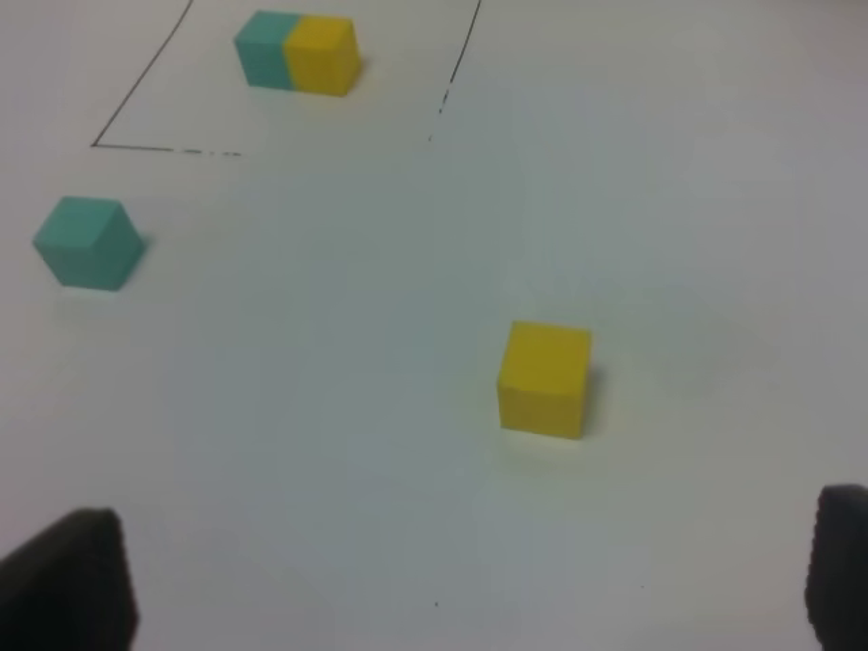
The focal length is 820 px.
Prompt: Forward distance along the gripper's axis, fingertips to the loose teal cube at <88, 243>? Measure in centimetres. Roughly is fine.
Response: 36cm

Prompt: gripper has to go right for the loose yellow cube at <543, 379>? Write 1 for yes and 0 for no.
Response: 1

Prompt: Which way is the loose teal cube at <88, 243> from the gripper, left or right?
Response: left

